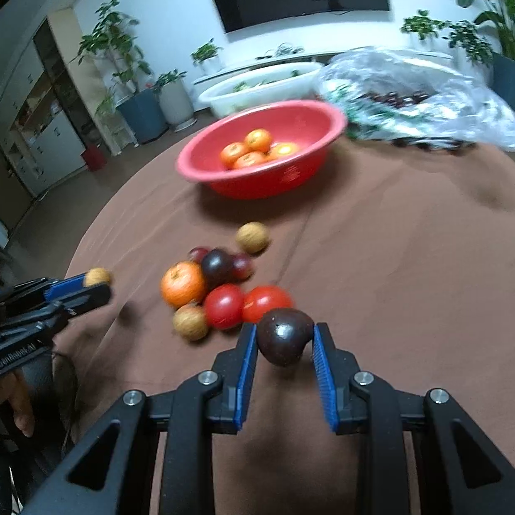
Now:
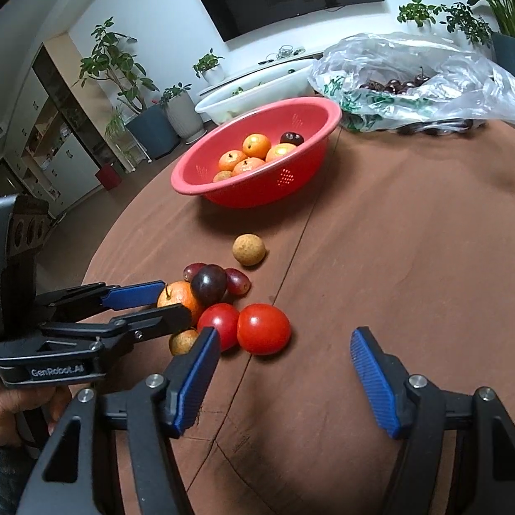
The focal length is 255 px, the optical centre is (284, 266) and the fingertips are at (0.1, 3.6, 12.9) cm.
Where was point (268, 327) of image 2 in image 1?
[278, 306]
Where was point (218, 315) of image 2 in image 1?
[227, 294]
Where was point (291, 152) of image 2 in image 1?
[297, 153]
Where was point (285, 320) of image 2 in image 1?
[292, 301]
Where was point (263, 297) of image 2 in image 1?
[266, 280]
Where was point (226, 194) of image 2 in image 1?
[231, 184]
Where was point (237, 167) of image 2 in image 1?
[240, 160]
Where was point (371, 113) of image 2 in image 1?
[370, 124]
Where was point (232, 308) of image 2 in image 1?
[238, 289]
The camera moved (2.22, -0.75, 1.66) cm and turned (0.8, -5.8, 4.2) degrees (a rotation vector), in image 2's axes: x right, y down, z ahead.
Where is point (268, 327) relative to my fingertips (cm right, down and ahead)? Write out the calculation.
Match in image 1: (278, 306)
Lens distortion: small
Corrected for the turn = (278, 306) rotated by (-0.8, 5.8, -4.2) degrees = (307, 309)
Shift in x = 307 - 268 = 39 px
Pixels from centre = 307 - 284 = 23 px
Depth = (focal length * move right - pixels from centre * move ahead) / shift = (255 * 2.22 - 23 * 1.66) / 39 = (566.1 - 38.18) / 39 = 527.92 / 39 = 13.5 cm
Right of the camera = (x - centre x) * depth / focal length = (268 - 284) * 13.5 / 255 = -0.8 cm
Down from the camera = (y - centre y) * depth / focal length = (327 - 266) * 13.5 / 255 = 3.2 cm
From the fingertips = (right, down, depth) - fingertips = (-0.8, 3.2, 13.5) - (0.1, 3.6, 12.9) = (-0.9, -0.4, 0.6) cm
Would closing now pinch that exact spot? maybe
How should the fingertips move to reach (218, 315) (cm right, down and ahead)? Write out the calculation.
Match in image 1: (227, 294)
Lens distortion: small
Corrected for the turn = (227, 294) rotated by (-0.8, 5.8, -4.2) degrees = (256, 300)
Shift in x = 256 - 218 = 38 px
Pixels from centre = 256 - 284 = -28 px
Depth = (focal length * move right - pixels from centre * move ahead) / shift = (255 * 2.22 - (-28) * 1.66) / 38 = (566.1 - (-46.48)) / 38 = 612.58 / 38 = 16.1 cm
Right of the camera ~ -4.3 cm
Down from the camera ~ 3.2 cm
From the fingertips = (right, down, depth) - fingertips = (-4.3, 3.2, 16.1) - (0.1, 3.6, 12.9) = (-4.4, -0.4, 3.2) cm
Would closing now pinch that exact spot? no
